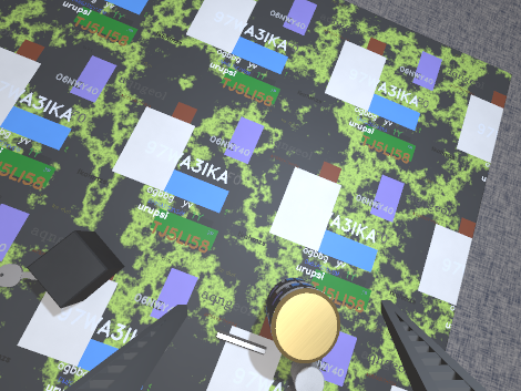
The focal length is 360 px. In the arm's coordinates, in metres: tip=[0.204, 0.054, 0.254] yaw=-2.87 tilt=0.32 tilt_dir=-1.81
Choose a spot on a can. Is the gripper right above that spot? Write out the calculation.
Can: at (302, 320)
Going straight down, the gripper lands at: (260, 263)
Error right in the picture ≈ 0.036 m
Error up in the picture ≈ -0.046 m
Picture right, in the arm's axes = (cos(yaw), sin(yaw)) = (cos(-2.87), sin(-2.87)) = (-0.963, -0.268)
Picture up, in the arm's axes = (-sin(yaw), cos(yaw)) = (0.268, -0.963)
Move = error right × picture right + error up × picture up = 0.036 × (-0.963, -0.268) + (-0.046) × (0.268, -0.963) = (-0.047, 0.035) m
Target = tip + move = (0.204, 0.054) + (-0.047, 0.035) = (0.157, 0.089) m
Length of the move = √((-0.047)² + 0.035²) = 0.059 m
Lined up (within 0.02 m)? 0.059 ≥ 0.02, so no
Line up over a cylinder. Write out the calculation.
Cylinder: at (307, 380)
Going straight down, the gripper lands at: (260, 263)
Error right in the picture ≈ 0.051 m
Error up in the picture ≈ -0.123 m
Picture right, in the arm's axes = (cos(yaw), sin(yaw)) = (cos(-2.87), sin(-2.87)) = (-0.963, -0.268)
Picture up, in the arm's axes = (-sin(yaw), cos(yaw)) = (0.268, -0.963)
Move = error right × picture right + error up × picture up = 0.051 × (-0.963, -0.268) + (-0.123) × (0.268, -0.963) = (-0.082, 0.105) m
Target = tip + move = (0.204, 0.054) + (-0.082, 0.105) = (0.122, 0.159) m
Length of the move = √((-0.082)² + 0.105²) = 0.133 m
Lined up to begin with (within 0.02 m)? 0.133 ≥ 0.02, so no
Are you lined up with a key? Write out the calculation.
Key: at (11, 275)
Going straight down, the gripper lands at: (260, 263)
Error right in the picture ≈ -0.281 m
Error up in the picture ≈ -0.004 m
Picture right, in the arm's axes = (cos(yaw), sin(yaw)) = (cos(-2.87), sin(-2.87)) = (-0.963, -0.268)
Picture up, in the arm's axes = (-sin(yaw), cos(yaw)) = (0.268, -0.963)
Move = error right × picture right + error up × picture up = -0.281 × (-0.963, -0.268) + (-0.004) × (0.268, -0.963) = (0.270, 0.079) m
Target = tip + move = (0.204, 0.054) + (0.270, 0.079) = (0.474, 0.133) m
Length of the move = √(0.270² + 0.079²) = 0.281 m
Lined up (within 0.02 m)? 0.281 ≥ 0.02, so no
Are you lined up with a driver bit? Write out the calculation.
Driver bit: at (241, 342)
Going straight down, the gripper lands at: (260, 263)
Error right in the picture ≈ -0.023 m
Error up in the picture ≈ -0.089 m
Picture right, in the arm's axes = (cos(yaw), sin(yaw)) = (cos(-2.87), sin(-2.87)) = (-0.963, -0.268)
Picture up, in the arm's axes = (-sin(yaw), cos(yaw)) = (0.268, -0.963)
Move = error right × picture right + error up × picture up = -0.023 × (-0.963, -0.268) + (-0.089) × (0.268, -0.963) = (-0.002, 0.092) m
Target = tip + move = (0.204, 0.054) + (-0.002, 0.092) = (0.202, 0.146) m
Length of the move = √((-0.002)² + 0.092²) = 0.092 m
Lined up (within 0.02 m)? 0.092 ≥ 0.02, so no
